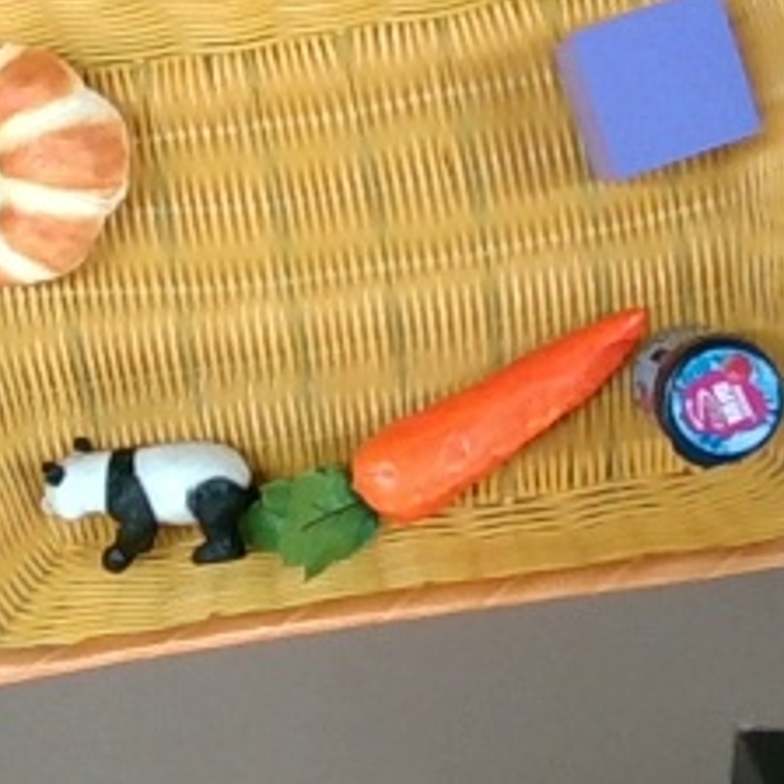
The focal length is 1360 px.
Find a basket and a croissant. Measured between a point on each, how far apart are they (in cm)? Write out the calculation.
Basket: at (362, 215), depth ≈ 59.2 cm
Croissant: at (50, 134), depth ≈ 54.3 cm
Gap in the image plane ≈ 12.6 cm
Depth gap = 59.2 − 54.3 = 4.9 cm
Total distance = √(gap in the image plane² + depth gap²) = √(12.6² + 4.9²) = 13.5 cm
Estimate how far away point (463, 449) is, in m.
0.566
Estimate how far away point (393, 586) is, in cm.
55.7
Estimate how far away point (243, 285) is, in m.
0.594
